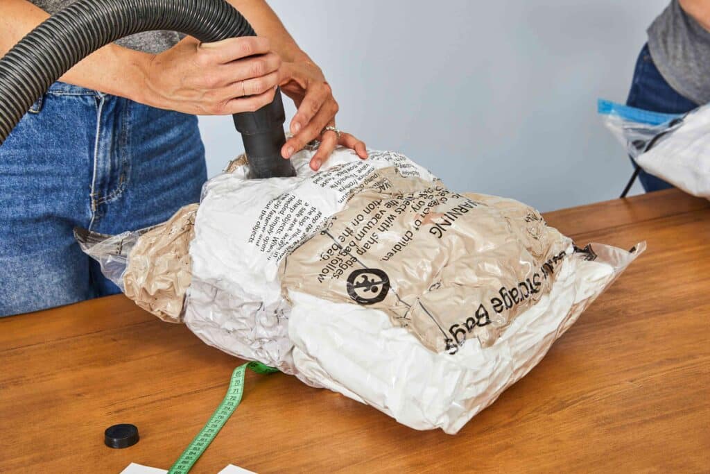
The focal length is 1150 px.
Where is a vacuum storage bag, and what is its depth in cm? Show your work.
Pixel: (367, 280)
Edges: (86, 246), (584, 306)
Apparent size = sqrt((584 - 86)^2 + (306 - 246)^2) = 502 px
True size ≈ 58.0 cm
Depth = focal length * true size / apparent size = 1150 * 58.0 / 502 = 132.9 cm
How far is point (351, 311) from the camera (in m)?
1.285
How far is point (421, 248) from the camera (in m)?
1.310
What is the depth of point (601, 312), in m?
1.474
